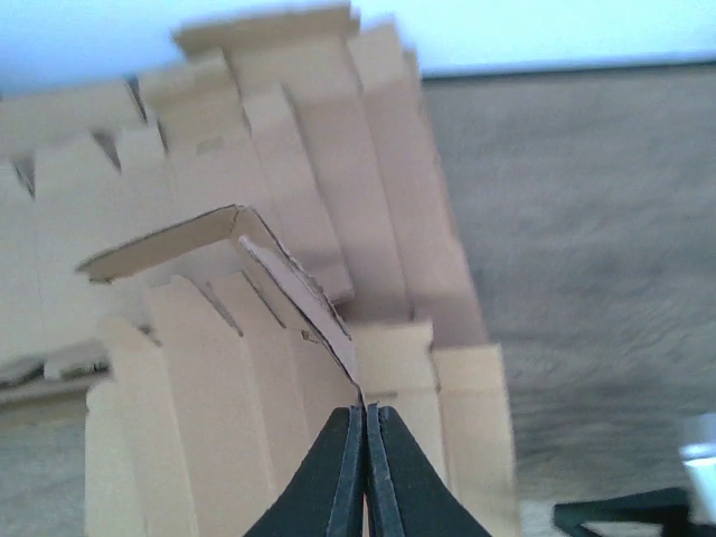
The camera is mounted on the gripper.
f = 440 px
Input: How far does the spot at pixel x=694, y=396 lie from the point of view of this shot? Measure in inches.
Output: Approximately 14.7 inches.
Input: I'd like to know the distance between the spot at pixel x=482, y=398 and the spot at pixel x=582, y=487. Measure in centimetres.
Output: ~12.7 centimetres
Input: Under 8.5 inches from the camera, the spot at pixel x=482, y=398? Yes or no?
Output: No.
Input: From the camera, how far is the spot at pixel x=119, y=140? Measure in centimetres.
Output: 44.8 centimetres or so.
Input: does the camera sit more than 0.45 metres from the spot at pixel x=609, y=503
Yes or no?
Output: No.
